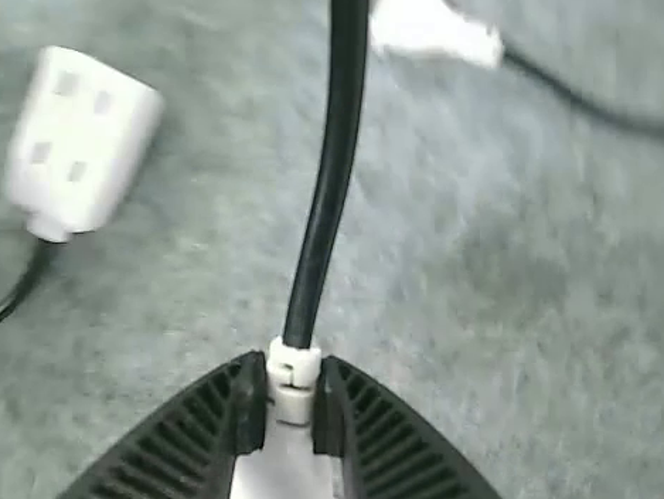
Next, the distance between point (333,404) and point (545,362). (in centimetres)
13.0 cm
Find the depth of point (414,149). (in centimetres)
21.7 cm
what depth is the plug at (282,492) at
(in centimetres)
13.1 cm
